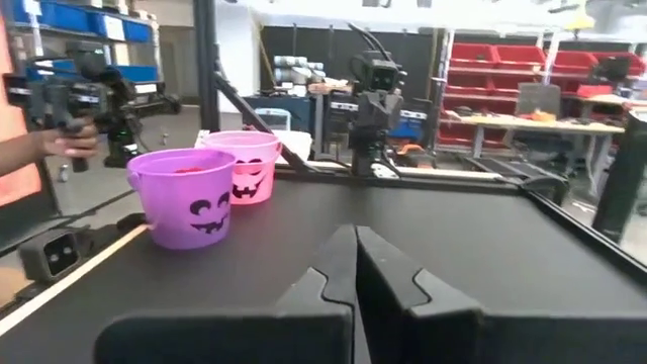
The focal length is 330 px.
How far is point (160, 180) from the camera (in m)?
0.407
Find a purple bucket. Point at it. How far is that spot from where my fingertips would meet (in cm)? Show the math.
Where the fingertips would meet: at (358, 239), depth ~ 10.9 cm
Purple bucket: at (189, 197), depth ~ 42.6 cm
Forward = object depth - fingertip depth = 42.6 - 10.9 = 31.7 cm
Right of the fingertips ~ -18.9 cm
Down from the fingertips ~ 0.0 cm
Straight-line distance = sqrt(forward**2 + right**2 + down**2) = sqrt(31.7**2 + (-18.9)**2 + 0.0**2) = 36.9 cm
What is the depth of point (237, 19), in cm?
367.4
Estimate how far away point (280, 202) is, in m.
0.630
